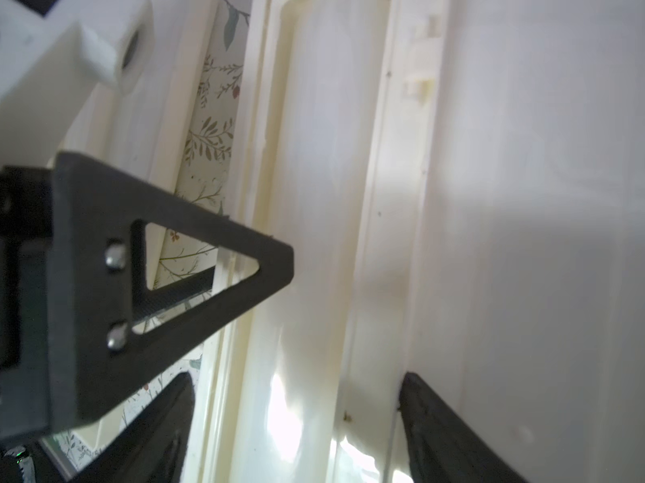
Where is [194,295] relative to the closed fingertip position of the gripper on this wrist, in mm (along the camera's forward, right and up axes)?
(43, -60, 22)

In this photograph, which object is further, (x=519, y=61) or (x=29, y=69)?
(x=519, y=61)

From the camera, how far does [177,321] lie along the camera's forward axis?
76mm

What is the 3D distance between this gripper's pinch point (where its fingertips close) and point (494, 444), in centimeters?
9.3

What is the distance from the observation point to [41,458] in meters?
0.284

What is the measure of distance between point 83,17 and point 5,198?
2.29 inches

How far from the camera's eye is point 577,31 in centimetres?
10.4

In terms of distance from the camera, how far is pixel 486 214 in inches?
4.51

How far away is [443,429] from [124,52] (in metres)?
0.147

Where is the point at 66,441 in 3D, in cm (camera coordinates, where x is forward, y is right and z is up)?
(28.2, -29.1, -21.3)

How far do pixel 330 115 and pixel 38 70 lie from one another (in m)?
0.106

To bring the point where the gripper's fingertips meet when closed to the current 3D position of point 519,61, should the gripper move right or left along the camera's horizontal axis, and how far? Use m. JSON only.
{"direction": "right", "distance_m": 0.081}

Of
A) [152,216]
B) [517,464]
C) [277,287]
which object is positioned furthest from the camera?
[517,464]

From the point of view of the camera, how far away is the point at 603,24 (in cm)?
10.2

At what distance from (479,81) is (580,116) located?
0.112 feet

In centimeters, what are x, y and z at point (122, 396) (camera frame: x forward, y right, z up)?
(6.2, -4.9, -3.6)

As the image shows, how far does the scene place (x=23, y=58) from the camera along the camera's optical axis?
0.070 m

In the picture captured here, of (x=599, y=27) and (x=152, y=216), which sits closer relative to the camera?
(x=152, y=216)

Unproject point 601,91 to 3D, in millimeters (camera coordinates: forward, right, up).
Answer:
(101, 94, 47)

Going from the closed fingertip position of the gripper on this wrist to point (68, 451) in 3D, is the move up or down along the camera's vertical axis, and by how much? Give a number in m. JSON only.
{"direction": "down", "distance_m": 0.172}

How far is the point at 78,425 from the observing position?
56mm

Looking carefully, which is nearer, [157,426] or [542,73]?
[157,426]

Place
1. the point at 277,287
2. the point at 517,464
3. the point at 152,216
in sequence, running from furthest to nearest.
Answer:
the point at 517,464, the point at 277,287, the point at 152,216

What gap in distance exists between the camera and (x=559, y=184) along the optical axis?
0.105 meters

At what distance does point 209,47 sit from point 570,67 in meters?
0.260

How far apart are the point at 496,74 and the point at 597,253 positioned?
70 mm

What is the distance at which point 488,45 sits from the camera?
109 mm
